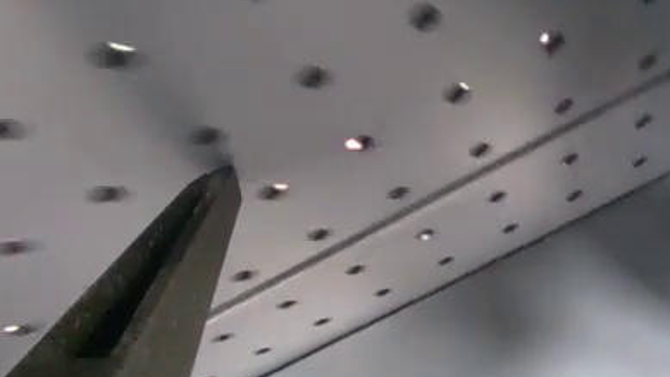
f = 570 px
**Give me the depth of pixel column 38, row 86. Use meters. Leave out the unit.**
0.099

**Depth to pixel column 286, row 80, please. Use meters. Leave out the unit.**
0.111

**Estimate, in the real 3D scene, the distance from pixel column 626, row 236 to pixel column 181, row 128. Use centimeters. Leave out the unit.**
14.7

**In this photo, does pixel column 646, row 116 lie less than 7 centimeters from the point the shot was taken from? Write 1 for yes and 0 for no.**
0

